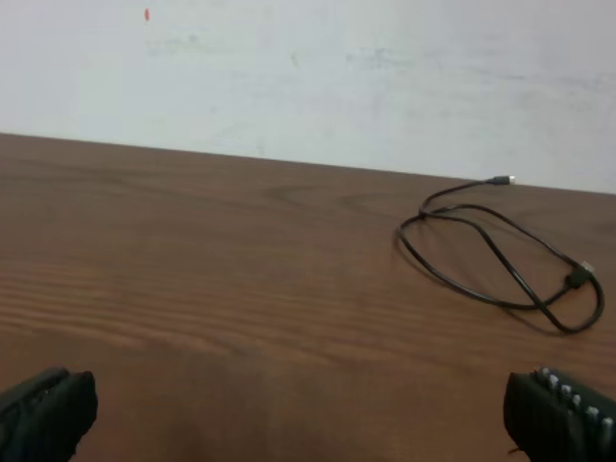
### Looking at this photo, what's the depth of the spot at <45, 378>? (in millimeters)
83 millimeters

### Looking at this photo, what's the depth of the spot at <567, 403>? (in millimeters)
80 millimeters

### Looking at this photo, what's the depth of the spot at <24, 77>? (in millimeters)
572 millimeters

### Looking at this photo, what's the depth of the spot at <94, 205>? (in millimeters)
475 millimeters

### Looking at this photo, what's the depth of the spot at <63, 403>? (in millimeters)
87 millimeters

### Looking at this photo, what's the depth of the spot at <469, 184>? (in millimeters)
605 millimeters

